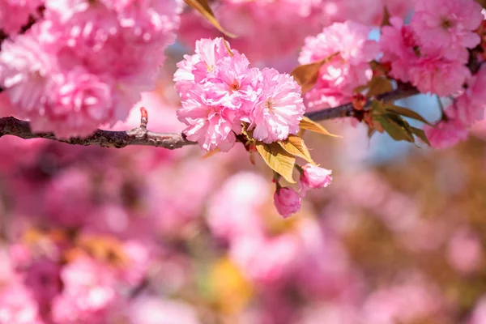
point-to-point distance the pink blossom bunch @ (234, 97)–the spot at pixel (107, 2) (centimeters): 10.5
point-to-point distance the green leaf @ (309, 73)–the small pink bud @ (314, 177) (centimeters): 10.2
point-to-point distance the pink flower @ (341, 64)–the spot at pixel (391, 78) (centimeters): 5.0
